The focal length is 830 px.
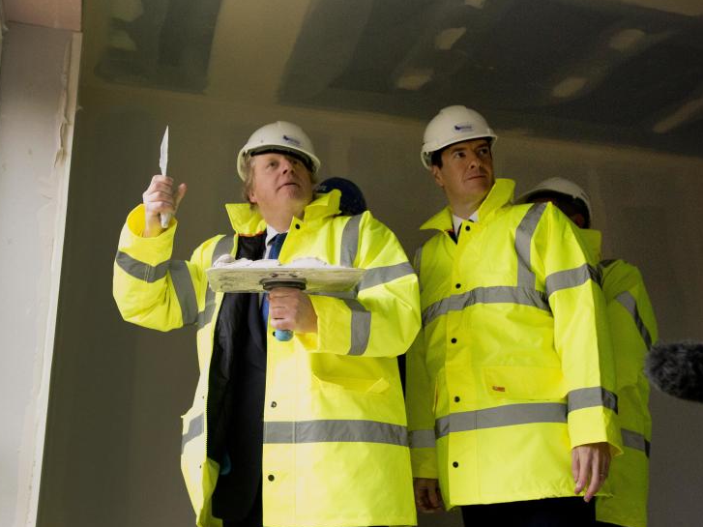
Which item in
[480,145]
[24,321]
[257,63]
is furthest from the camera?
[257,63]

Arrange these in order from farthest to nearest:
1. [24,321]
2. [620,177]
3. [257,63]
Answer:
[620,177], [257,63], [24,321]

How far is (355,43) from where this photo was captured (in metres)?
3.27

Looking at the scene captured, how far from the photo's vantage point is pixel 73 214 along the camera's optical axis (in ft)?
10.5

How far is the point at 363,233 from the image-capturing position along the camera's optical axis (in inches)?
88.5

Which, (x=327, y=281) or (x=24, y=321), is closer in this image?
(x=327, y=281)

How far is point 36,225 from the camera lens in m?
2.36

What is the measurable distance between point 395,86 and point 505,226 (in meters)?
1.34

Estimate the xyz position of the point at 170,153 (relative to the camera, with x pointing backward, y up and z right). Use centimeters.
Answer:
(-346, 46, -75)

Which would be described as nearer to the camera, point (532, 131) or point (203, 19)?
point (203, 19)

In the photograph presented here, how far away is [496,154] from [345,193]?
1.36 m

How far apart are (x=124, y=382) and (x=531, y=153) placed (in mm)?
2160

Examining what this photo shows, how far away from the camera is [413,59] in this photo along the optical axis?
3.40 meters

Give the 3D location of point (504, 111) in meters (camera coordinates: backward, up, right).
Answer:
(-3.81, 0.69, 0.70)

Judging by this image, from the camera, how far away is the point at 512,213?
2454mm

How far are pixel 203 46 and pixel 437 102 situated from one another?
1.06 meters

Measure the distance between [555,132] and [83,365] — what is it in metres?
2.38

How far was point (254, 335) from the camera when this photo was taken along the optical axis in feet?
7.16

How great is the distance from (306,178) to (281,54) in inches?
40.3

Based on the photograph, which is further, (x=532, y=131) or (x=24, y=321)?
(x=532, y=131)

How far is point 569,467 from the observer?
2.10m

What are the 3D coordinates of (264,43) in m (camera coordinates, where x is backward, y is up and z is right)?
(-3.26, 0.86, -0.34)

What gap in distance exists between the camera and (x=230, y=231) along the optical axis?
3.35m
